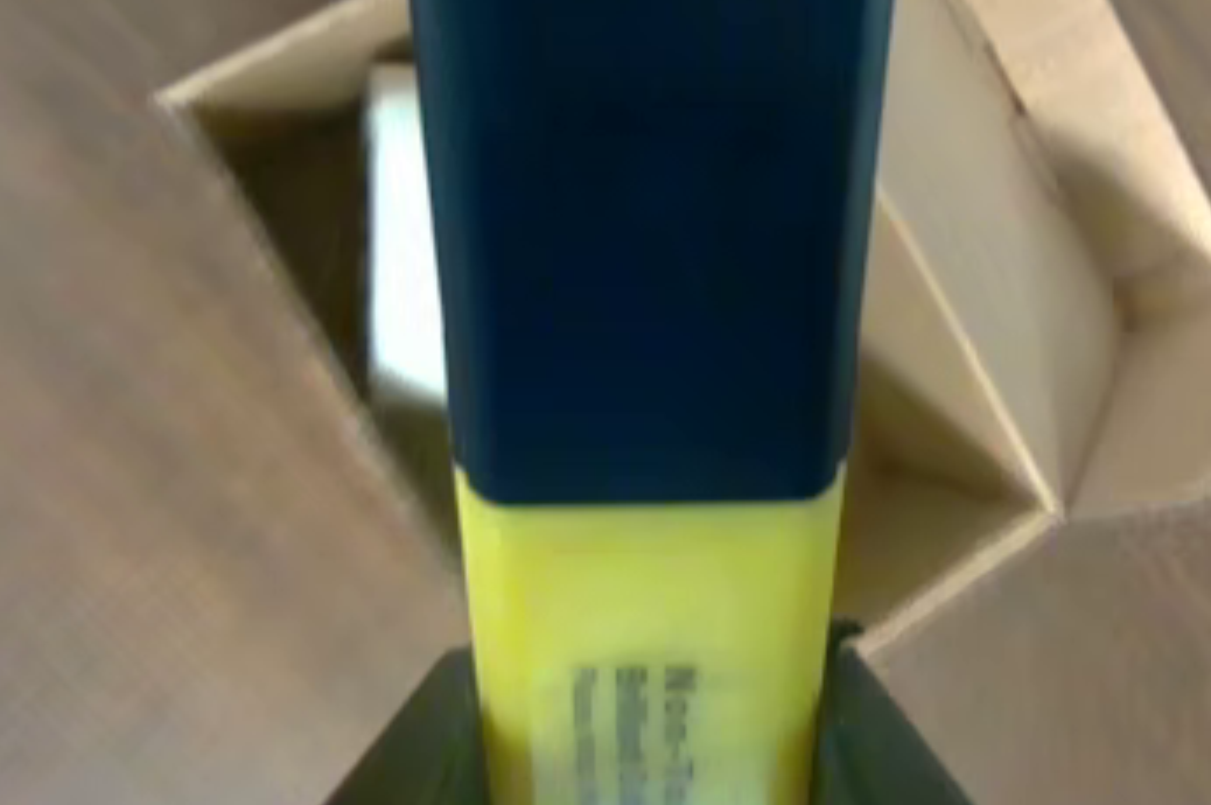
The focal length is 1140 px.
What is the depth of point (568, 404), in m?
0.066
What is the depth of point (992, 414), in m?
0.282
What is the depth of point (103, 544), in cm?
32.6
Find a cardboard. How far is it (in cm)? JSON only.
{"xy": [1051, 323], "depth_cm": 32.7}
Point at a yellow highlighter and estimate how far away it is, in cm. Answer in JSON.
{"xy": [652, 5], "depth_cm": 5.8}
